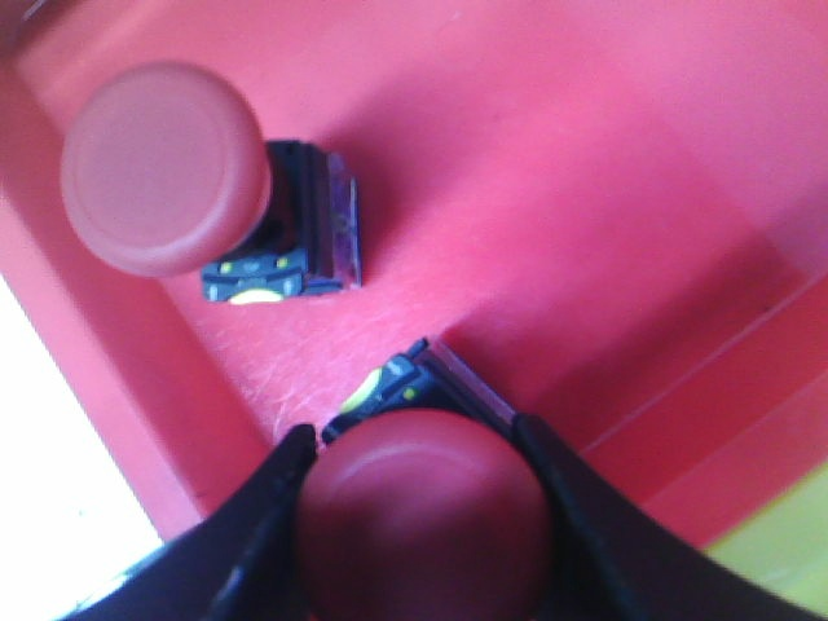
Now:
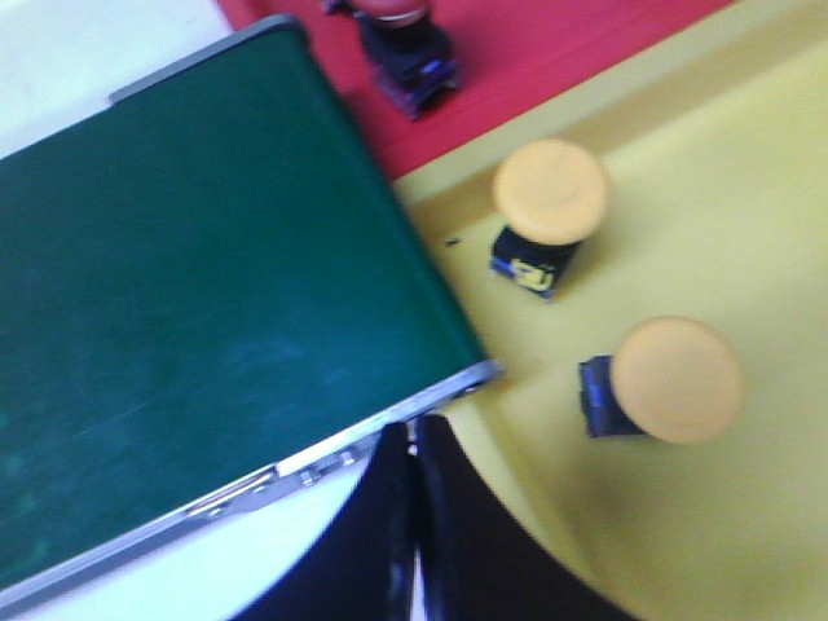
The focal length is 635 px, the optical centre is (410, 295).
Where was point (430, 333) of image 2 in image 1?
out of view
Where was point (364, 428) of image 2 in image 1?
out of view
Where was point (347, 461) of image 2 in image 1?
out of view
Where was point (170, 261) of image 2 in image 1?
out of view
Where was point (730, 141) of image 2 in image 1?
out of view
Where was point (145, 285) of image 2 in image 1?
out of view
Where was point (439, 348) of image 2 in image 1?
out of view
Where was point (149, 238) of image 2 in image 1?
out of view
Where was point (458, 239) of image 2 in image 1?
out of view
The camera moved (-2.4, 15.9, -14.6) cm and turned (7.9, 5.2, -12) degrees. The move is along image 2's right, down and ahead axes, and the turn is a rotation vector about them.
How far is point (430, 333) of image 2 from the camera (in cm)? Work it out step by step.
Match in image 1: out of view, so can't triangulate
Estimated depth ≈ 20.8 cm
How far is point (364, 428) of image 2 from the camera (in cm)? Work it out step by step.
Match in image 1: out of view, so can't triangulate
Estimated depth ≈ 20.0 cm
